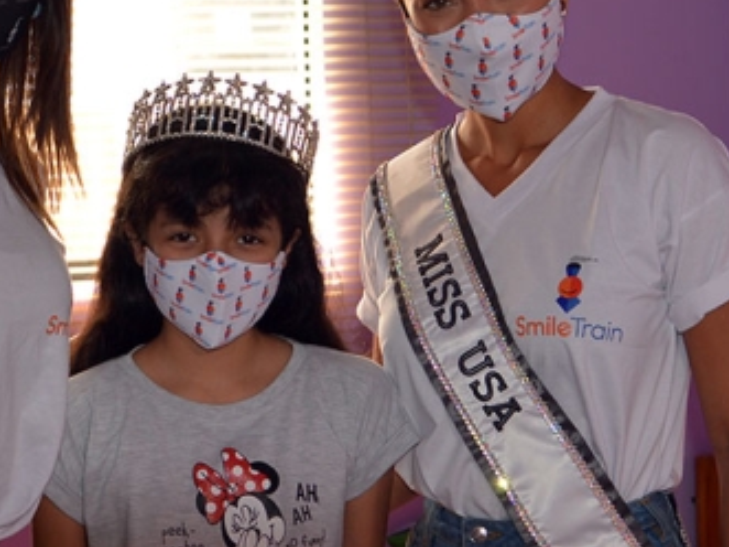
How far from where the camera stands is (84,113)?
3.61 metres

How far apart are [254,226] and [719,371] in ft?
1.78

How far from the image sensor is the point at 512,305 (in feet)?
5.52

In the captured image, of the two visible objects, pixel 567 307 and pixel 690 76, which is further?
pixel 690 76

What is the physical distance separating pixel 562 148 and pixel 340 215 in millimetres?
2117

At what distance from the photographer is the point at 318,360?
5.97 feet

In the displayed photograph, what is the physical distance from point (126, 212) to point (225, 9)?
2.02 meters

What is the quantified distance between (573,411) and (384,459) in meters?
0.23

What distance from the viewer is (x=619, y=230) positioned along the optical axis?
5.33 ft

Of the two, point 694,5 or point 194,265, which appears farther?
point 694,5

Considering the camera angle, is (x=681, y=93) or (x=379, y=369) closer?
(x=379, y=369)

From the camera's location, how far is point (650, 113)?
1667 millimetres

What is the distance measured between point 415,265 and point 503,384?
0.66ft

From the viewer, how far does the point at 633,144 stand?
1.64m

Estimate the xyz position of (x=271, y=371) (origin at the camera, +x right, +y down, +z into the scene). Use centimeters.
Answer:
(-11, 12, 181)

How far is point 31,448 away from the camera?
1569mm

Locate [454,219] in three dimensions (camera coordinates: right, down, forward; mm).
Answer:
(103, -62, 1763)

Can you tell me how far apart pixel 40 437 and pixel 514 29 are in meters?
0.68

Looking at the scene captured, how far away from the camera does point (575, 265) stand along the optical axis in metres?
1.64

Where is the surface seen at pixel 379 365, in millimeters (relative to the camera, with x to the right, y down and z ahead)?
(19, 114, 1904)

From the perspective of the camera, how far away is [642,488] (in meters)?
1.65
